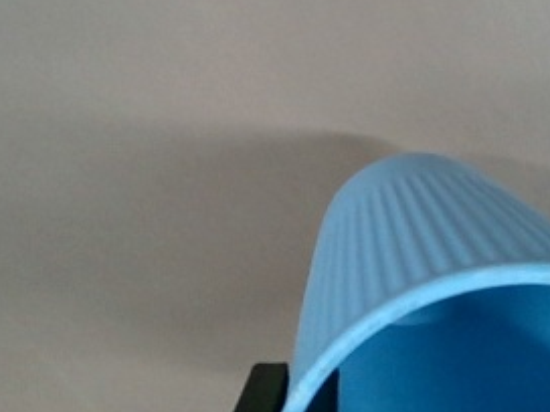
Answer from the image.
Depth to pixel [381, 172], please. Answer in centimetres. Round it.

24

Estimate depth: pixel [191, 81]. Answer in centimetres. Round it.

26

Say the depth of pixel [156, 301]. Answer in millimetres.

283

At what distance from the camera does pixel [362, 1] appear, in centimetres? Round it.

25

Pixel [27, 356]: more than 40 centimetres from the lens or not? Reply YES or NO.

NO.

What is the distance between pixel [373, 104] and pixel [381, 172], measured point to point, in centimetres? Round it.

3

